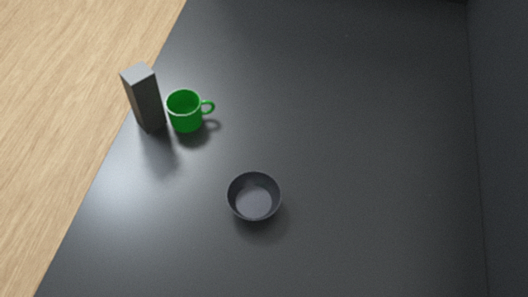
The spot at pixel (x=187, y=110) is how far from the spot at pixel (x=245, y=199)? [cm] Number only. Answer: 29.1
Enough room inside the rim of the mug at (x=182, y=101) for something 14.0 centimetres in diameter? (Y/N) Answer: N
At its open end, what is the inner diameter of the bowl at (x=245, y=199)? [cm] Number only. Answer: 11.6
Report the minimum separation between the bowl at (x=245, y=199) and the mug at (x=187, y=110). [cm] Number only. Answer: 18.9
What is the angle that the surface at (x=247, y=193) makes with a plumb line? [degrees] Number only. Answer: 90
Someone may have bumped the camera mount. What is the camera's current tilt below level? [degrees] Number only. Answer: 56
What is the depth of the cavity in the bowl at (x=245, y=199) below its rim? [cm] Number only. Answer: 3.5
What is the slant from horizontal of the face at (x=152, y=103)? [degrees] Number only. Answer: 90
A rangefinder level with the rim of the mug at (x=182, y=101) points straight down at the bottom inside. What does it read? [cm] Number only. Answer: 6.1
